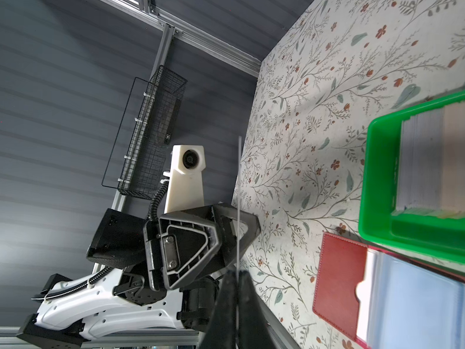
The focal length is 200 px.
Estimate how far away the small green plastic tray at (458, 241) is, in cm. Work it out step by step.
Real size ≈ 12.9 cm
Edges: (426, 102), (426, 254)
Size in pixels = 254 − 102 = 152 px
Depth = focal length × real size / size in pixels = 200 × 12.9 / 152 = 17.0 cm
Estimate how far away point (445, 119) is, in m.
0.17
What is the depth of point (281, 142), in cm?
50.1
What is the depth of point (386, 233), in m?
0.22
